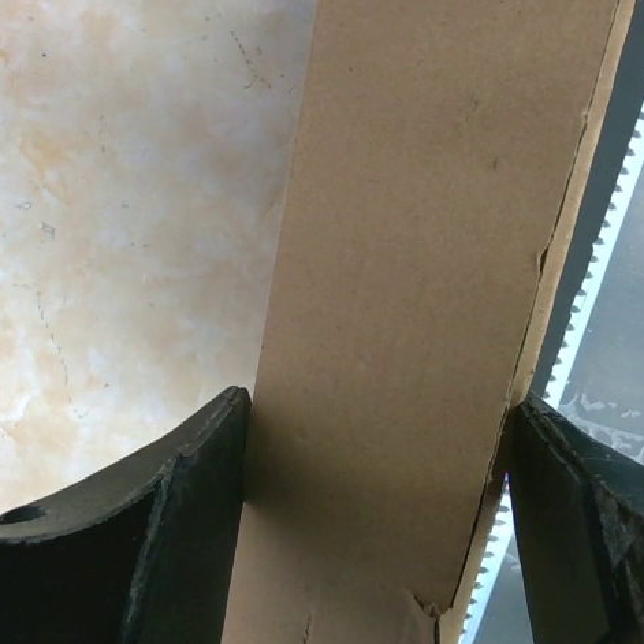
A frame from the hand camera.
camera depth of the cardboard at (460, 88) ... 4 in
